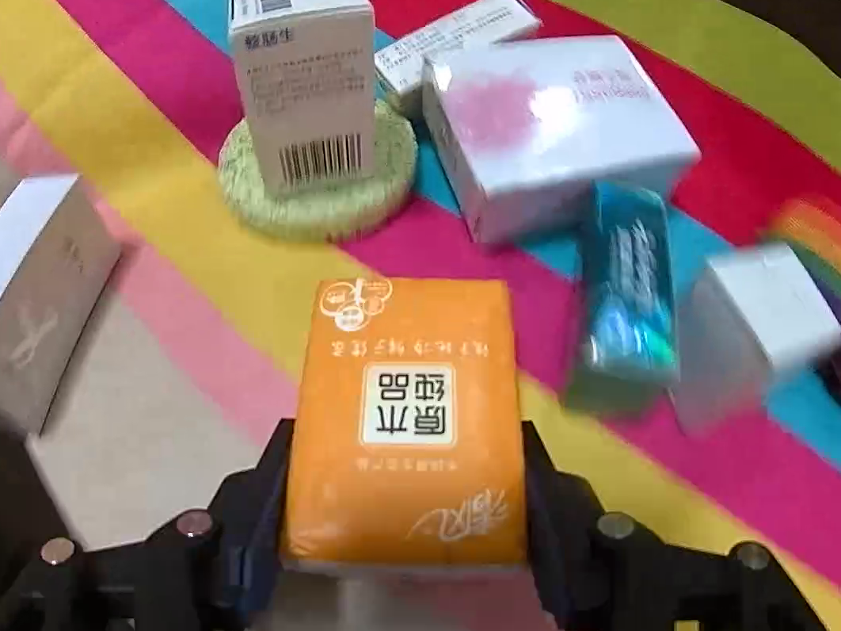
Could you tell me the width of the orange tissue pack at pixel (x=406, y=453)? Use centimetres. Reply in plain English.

Probably around 4.8 centimeters.

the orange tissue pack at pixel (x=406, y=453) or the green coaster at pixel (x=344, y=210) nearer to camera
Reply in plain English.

I'd say the orange tissue pack.

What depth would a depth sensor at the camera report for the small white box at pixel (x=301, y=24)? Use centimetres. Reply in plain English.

It's about 11.2 centimeters away.

